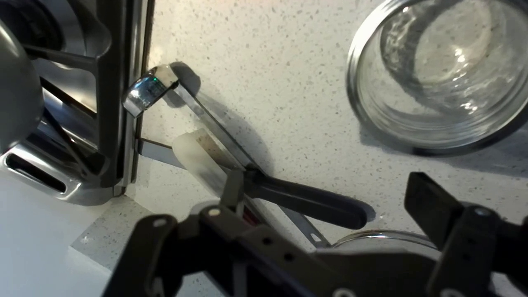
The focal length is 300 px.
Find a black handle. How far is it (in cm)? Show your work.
Position in the image: (325, 205)
Edges: (300, 213), (309, 186)
Size in the image = sqrt((309 - 300)^2 + (213 - 186)^2) = 28 px
Real size ≈ 2.9 cm
Depth = focal length * real size / size in the image = 300 * 2.9 / 28 = 31.1 cm
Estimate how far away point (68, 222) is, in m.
0.440
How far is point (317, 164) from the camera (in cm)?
29.7
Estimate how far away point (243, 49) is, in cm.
25.2
